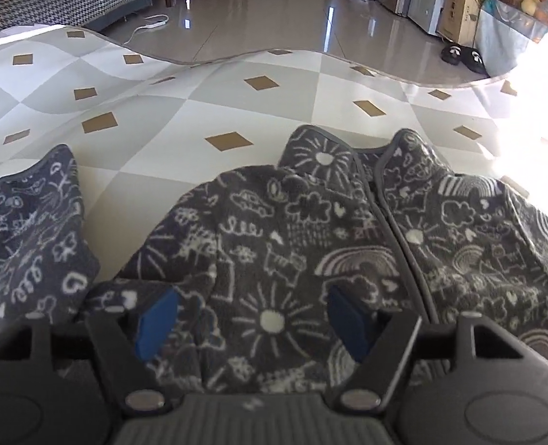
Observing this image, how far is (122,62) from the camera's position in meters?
0.69

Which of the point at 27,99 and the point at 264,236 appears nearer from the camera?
the point at 264,236

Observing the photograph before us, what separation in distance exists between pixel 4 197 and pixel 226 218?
220 millimetres

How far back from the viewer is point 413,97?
2.076 ft

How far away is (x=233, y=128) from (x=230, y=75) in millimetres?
172

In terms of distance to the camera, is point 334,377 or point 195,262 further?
point 195,262

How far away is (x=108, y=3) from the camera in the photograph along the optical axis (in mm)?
1353

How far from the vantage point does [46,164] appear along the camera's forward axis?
11.92 inches

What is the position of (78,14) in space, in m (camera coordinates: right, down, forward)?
(-0.779, -0.834, 1.134)

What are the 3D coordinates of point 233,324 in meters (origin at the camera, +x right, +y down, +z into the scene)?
(-0.023, 0.058, 0.202)

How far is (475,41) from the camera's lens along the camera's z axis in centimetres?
168.7

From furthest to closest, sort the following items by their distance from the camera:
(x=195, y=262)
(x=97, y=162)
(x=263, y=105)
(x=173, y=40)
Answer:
(x=173, y=40) > (x=263, y=105) > (x=97, y=162) > (x=195, y=262)

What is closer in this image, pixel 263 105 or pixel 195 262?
pixel 195 262

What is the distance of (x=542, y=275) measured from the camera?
0.833 feet

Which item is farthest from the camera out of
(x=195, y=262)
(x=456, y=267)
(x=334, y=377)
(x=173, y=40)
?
(x=173, y=40)

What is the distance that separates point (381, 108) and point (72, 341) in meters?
0.56

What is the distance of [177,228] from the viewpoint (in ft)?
0.77

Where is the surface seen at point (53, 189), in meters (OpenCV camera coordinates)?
(-0.198, -0.029, 0.284)

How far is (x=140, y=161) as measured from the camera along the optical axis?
34.6 cm

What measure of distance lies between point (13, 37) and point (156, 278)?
79.2 centimetres

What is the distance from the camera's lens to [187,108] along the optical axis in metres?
0.46

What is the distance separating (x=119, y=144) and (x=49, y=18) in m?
1.05

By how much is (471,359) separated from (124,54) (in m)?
0.86
